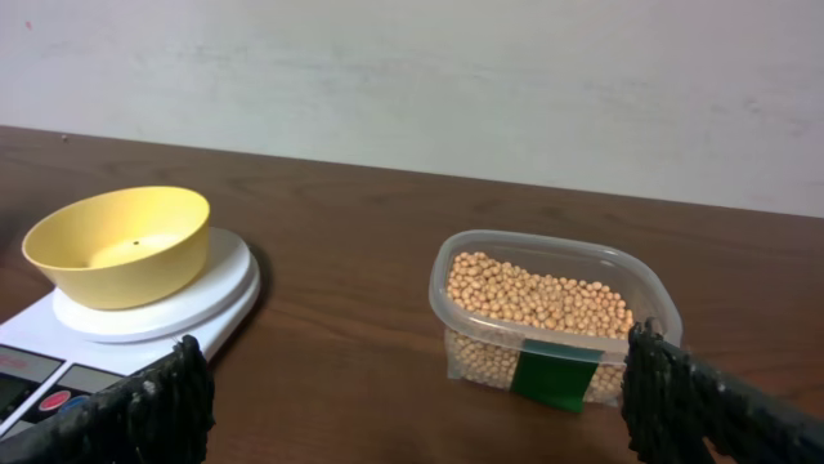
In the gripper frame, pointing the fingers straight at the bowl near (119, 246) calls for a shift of 0.236 metres left and 0.080 metres down.
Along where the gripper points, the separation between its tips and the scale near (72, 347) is 0.148 metres.
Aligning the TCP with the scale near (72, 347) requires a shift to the left.
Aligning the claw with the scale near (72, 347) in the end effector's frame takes 0.227 metres left and 0.117 metres down.
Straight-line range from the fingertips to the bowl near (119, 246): 0.336 metres.
